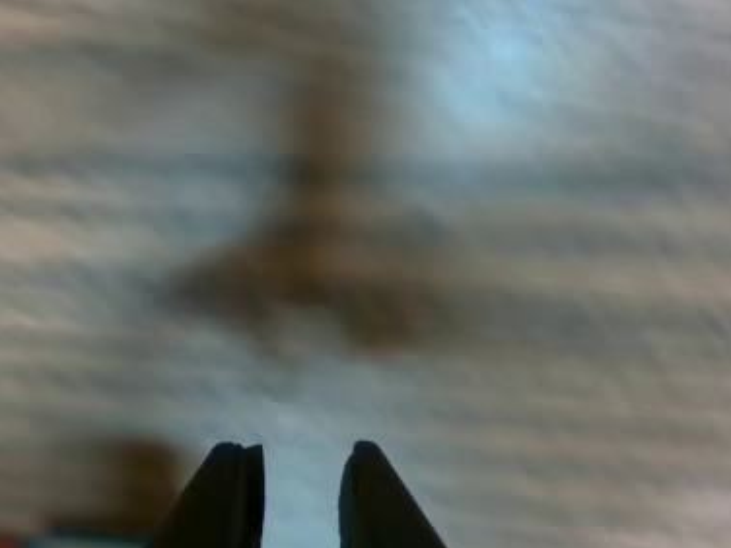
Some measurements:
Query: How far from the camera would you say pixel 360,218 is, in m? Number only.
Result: 0.111
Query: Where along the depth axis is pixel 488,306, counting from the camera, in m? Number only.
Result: 0.116
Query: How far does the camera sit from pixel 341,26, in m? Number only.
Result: 0.103
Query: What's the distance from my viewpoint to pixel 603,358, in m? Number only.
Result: 0.119
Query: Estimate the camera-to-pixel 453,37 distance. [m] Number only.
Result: 0.105
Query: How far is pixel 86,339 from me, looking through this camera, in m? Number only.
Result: 0.113
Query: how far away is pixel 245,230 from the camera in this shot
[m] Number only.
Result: 0.110
